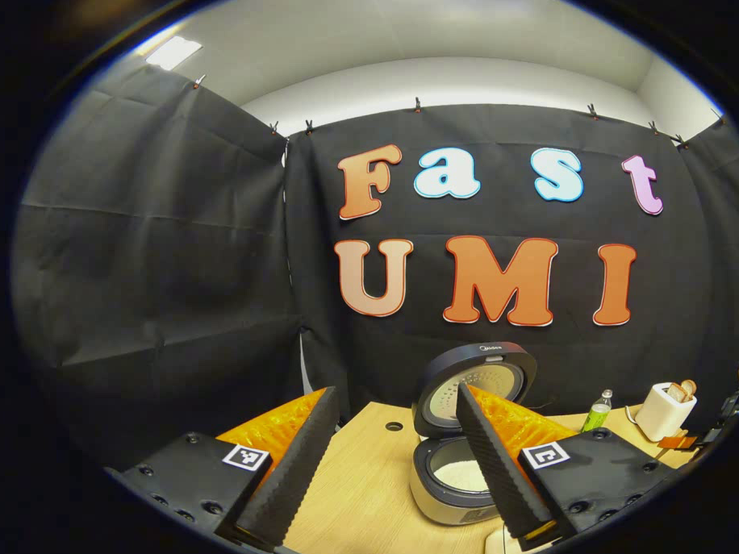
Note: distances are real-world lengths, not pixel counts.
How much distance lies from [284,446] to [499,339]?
2.635ft

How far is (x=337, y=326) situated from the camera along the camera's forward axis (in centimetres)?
109.0

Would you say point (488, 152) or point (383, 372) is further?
point (383, 372)

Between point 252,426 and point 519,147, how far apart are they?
1019 mm

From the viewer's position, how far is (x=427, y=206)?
0.83m

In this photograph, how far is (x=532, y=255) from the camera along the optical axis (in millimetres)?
676

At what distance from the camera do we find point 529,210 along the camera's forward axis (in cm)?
68.2

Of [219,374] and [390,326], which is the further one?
[390,326]

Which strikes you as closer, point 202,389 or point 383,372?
point 202,389

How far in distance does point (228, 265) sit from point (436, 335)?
2.511 ft

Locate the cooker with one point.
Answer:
(453, 481)

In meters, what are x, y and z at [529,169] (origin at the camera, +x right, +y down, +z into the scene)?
(0.528, -0.415, 0.675)

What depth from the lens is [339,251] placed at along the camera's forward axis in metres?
1.01

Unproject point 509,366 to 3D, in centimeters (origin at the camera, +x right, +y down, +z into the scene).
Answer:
(23.2, 17.3, 36.4)

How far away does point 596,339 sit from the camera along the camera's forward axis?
572 mm

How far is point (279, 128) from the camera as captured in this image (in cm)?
112.2

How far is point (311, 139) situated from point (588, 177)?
3.941ft

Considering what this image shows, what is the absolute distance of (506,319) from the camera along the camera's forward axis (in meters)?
0.72
